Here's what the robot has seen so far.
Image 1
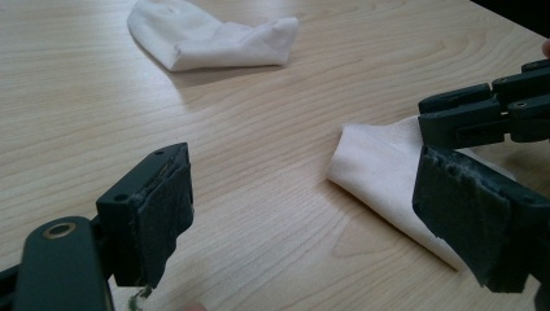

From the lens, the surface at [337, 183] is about 16 cm away.
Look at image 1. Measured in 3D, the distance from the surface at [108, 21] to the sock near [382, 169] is 24 cm.
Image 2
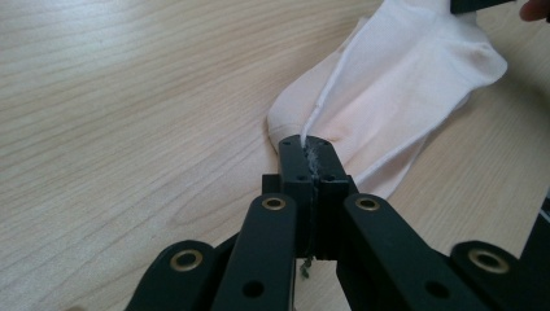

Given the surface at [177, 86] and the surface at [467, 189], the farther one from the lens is the surface at [467, 189].
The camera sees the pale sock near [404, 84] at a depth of 17 cm.
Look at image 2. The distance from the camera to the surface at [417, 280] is 5 cm.
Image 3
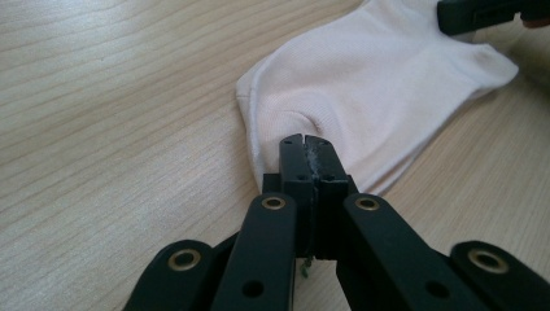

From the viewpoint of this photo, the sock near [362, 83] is 14 cm away.
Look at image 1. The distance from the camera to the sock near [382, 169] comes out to 16 cm.
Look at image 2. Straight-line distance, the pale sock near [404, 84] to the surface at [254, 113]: 9 cm.
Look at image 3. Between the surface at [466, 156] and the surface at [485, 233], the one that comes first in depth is the surface at [485, 233].
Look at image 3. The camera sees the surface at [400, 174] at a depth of 12 cm.
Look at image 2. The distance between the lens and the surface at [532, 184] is 19 cm.
